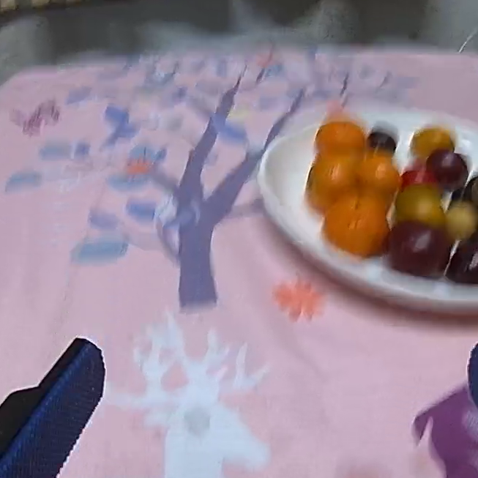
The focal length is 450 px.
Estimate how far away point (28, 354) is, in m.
0.216
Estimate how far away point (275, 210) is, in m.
0.282
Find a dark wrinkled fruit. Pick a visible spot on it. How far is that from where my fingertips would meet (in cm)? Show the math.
Where the fingertips would meet: pixel (284, 336), depth ≈ 13.1 cm
Dark wrinkled fruit: pixel (419, 250), depth ≈ 25.1 cm
Ahead = object depth − fingertip depth = 25.1 − 13.1 = 12.0 cm
Right of the fingertips ≈ 7.7 cm
Down from the fingertips ≈ -1.7 cm
Distance = √(ahead² + right² + down²) = √(12.0² + 7.7² + (-1.7)²) = 14.4 cm
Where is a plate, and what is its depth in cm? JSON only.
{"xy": [285, 165], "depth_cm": 35.6}
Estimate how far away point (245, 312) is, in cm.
25.5
